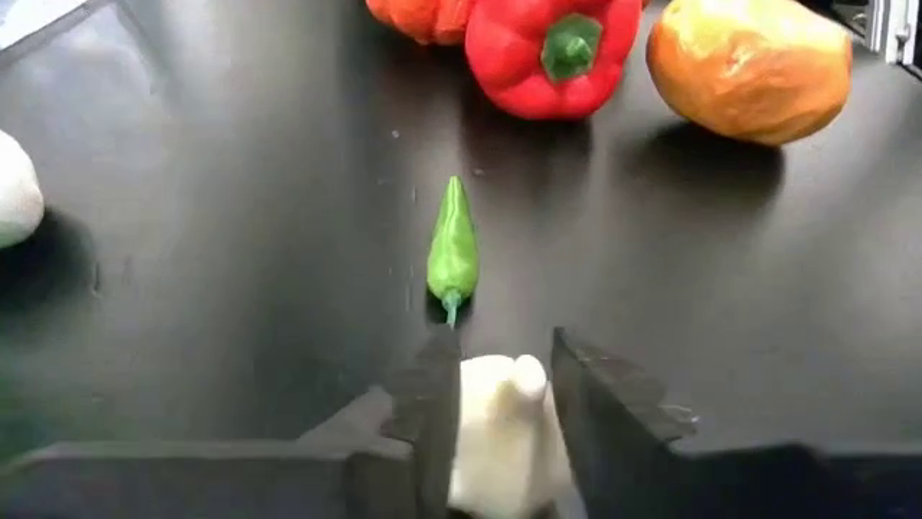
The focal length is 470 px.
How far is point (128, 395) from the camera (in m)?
0.125
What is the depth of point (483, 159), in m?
0.206
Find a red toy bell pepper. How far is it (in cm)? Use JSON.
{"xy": [552, 52], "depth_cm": 19.2}
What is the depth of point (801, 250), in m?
0.182
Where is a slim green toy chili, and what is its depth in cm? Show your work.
Location: (453, 248)
Endpoints: (430, 251), (477, 251)
Span in the image = 477 - 430 = 47 px
Real span: about 1.6 cm
Depth = focal length * real span / span in the image = 470 * 1.6 / 47 = 16.0 cm
